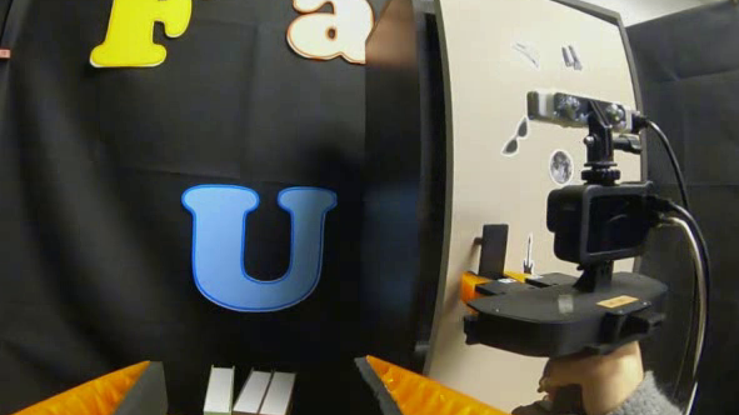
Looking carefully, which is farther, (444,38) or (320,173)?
(320,173)

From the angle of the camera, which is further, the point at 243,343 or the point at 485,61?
the point at 243,343

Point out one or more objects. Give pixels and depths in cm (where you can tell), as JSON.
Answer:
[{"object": "handle", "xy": [494, 248]}, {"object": "door", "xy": [537, 134], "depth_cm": 50.2}]

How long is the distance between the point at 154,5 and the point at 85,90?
0.942 feet

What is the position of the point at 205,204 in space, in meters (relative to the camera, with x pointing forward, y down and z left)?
(0.794, -0.005, 0.344)

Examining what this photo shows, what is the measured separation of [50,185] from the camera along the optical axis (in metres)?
0.63

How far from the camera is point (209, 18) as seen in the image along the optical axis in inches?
30.68

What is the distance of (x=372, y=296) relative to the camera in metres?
0.67

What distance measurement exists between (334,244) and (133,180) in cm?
47.3

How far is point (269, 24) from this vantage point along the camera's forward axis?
0.84 meters

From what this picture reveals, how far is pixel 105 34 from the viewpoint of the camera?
67.8 centimetres

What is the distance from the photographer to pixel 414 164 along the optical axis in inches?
19.64

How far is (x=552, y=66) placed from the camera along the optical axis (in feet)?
1.68

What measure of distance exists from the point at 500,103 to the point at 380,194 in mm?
265

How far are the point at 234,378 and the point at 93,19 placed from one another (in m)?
0.93

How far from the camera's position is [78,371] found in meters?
0.68

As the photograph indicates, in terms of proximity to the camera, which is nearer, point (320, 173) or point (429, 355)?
point (429, 355)

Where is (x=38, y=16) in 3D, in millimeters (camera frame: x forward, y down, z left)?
(589, -513, 740)
